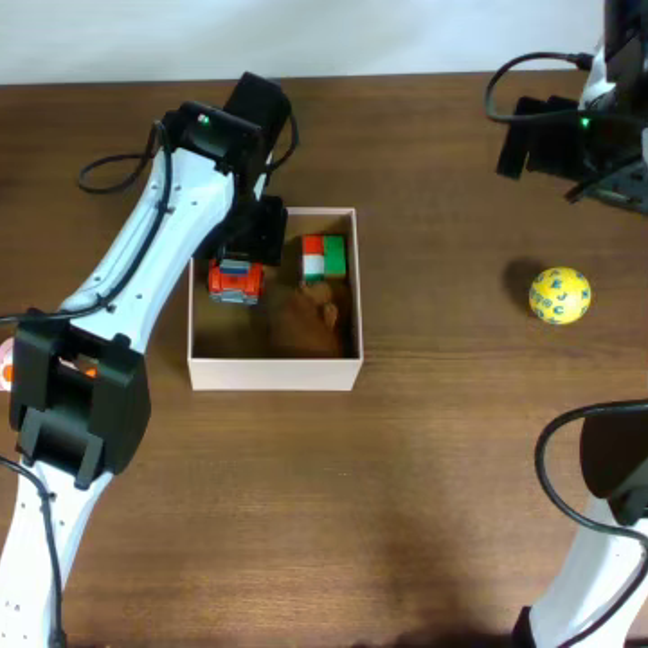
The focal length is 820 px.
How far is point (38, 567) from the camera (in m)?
0.640
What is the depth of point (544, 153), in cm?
67.8
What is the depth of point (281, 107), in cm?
76.1
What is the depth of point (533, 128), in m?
0.702
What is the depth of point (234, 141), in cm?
65.3
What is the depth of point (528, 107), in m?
0.704
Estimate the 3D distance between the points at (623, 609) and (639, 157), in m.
0.338
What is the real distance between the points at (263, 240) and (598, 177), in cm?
31.3
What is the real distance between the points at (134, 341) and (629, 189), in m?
0.424
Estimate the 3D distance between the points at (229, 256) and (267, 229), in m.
0.047
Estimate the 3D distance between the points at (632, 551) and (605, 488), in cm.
6.7
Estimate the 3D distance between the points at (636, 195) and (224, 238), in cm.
36.7
